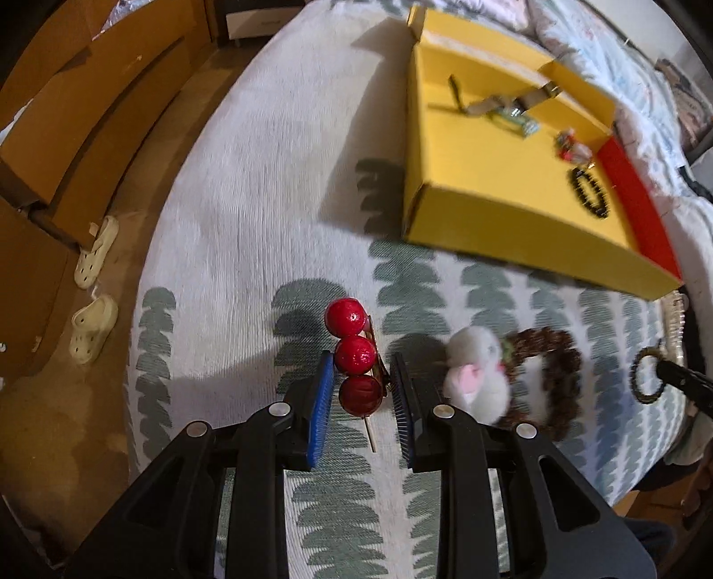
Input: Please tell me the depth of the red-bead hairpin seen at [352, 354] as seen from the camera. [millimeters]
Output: 114
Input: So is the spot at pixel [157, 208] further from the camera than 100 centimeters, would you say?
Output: no
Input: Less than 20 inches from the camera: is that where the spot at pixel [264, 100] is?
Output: yes
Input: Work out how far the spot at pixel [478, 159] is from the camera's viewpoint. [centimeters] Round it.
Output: 21
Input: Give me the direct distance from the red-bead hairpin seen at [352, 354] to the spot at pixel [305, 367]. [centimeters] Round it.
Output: 4
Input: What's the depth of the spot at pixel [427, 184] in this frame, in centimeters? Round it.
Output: 12
